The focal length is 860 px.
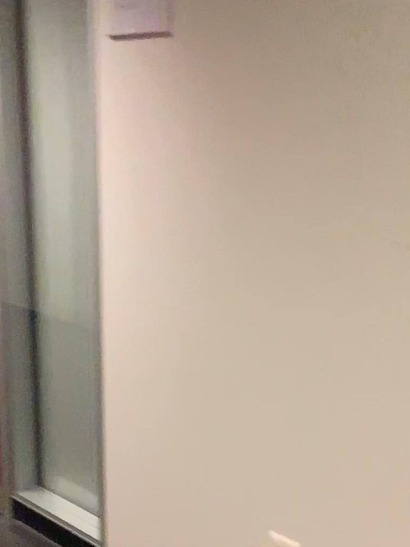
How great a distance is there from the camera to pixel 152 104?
2.02 m

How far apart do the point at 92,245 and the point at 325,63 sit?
994 mm

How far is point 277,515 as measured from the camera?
6.39ft

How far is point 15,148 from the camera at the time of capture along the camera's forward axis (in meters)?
2.53

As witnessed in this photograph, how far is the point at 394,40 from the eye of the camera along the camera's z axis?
62.0 inches

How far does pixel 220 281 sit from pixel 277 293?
0.16 m

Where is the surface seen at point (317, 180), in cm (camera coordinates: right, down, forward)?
(22, -18, 174)

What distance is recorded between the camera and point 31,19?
2.43 m

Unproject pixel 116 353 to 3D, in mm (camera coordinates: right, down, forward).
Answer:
(-234, 212, 2238)

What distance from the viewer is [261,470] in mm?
1959

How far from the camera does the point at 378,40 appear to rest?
160 cm

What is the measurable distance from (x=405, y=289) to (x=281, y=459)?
514mm

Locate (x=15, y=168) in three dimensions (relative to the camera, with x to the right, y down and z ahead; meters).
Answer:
(-0.57, -0.31, 2.54)

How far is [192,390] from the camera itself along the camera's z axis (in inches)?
81.6

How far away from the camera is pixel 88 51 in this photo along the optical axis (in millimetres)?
2305
